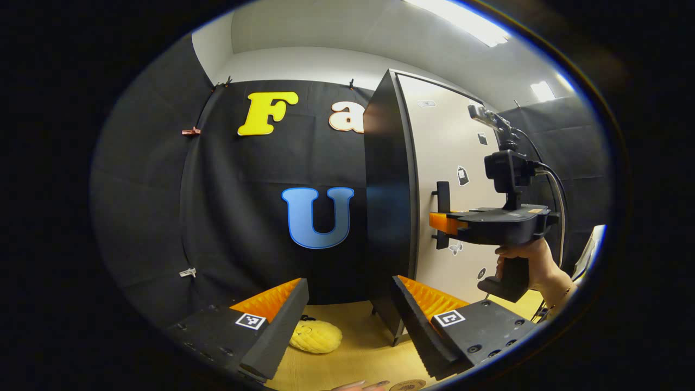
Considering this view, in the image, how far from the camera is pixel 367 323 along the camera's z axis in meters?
0.47

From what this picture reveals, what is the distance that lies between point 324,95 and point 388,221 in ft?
2.58

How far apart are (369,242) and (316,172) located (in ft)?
1.27

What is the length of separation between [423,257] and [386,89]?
45.0 centimetres

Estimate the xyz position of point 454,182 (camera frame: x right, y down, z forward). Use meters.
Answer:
(0.227, -0.037, 0.311)

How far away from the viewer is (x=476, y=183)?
0.32m

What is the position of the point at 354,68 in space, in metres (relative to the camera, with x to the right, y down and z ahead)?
(0.057, -0.962, 0.835)

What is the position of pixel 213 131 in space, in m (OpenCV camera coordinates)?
(-0.620, -0.352, 0.583)

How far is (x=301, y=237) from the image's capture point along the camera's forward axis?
0.68m

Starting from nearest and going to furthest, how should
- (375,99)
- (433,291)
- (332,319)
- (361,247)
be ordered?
(433,291) → (375,99) → (332,319) → (361,247)

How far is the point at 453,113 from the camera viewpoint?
32.5 cm

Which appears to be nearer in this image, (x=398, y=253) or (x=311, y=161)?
(x=398, y=253)

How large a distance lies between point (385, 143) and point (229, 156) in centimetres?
63.6

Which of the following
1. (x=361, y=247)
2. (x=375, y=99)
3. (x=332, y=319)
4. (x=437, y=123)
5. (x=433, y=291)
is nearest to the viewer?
(x=433, y=291)

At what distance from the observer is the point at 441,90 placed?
329mm

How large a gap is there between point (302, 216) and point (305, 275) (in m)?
0.30

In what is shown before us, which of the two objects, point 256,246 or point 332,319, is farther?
point 256,246

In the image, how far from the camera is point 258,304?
8.9cm

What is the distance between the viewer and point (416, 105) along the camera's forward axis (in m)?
0.31

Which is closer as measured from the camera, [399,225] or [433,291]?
[433,291]

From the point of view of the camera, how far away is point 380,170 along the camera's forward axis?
45.9 cm

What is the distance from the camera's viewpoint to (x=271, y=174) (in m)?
0.66

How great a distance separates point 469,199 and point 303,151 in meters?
0.65
